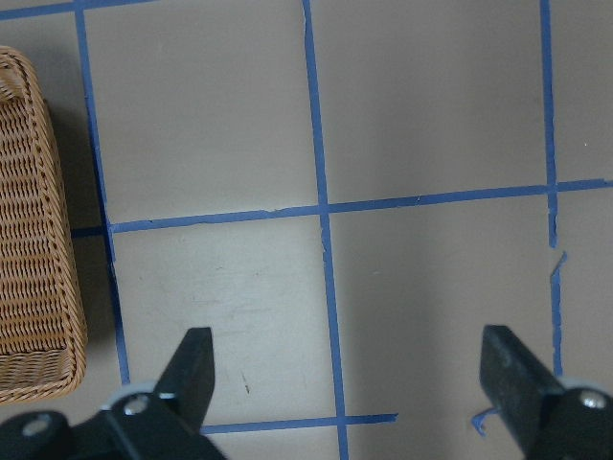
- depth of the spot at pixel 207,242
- The depth is 48.6 cm.
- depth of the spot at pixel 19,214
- The depth is 47.7 cm.
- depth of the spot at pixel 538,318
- The depth is 47.9 cm.
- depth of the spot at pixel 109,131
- The depth is 47.8 cm.
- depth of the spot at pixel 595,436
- The depth is 8.6 cm.
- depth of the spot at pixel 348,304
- The depth is 48.6 cm.
